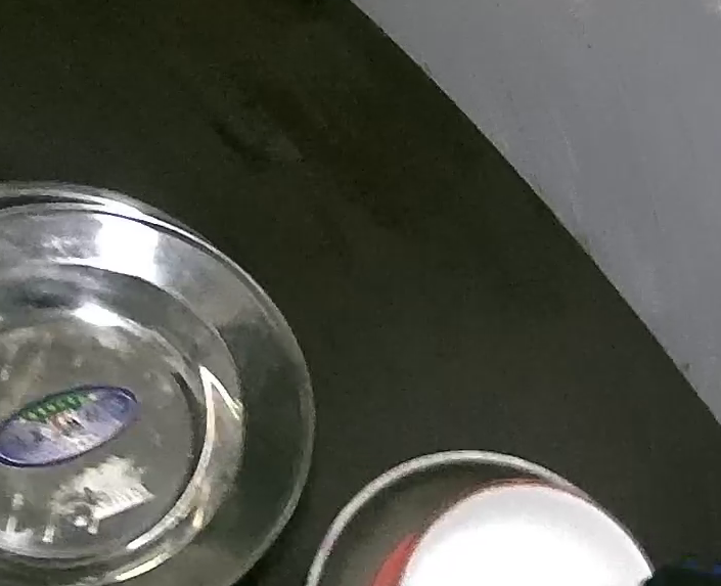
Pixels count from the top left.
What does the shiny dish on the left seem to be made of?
Shiny metal, it seems
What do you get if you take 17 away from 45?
Taking 17 away from 45 leaves 28.
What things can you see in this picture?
There is a shiny dish with a sticker, a rimmed round item with a white and red object in it, a dark table and a grey floor.
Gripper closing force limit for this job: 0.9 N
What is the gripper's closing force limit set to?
0.9 N
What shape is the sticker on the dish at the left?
The sticker is an oval.
How far back from the lens is the point at (357,322)?
About 32.9 cm
Where along the depth axis is the black round table at (472,214), counting from the camera?
About 40.7 cm
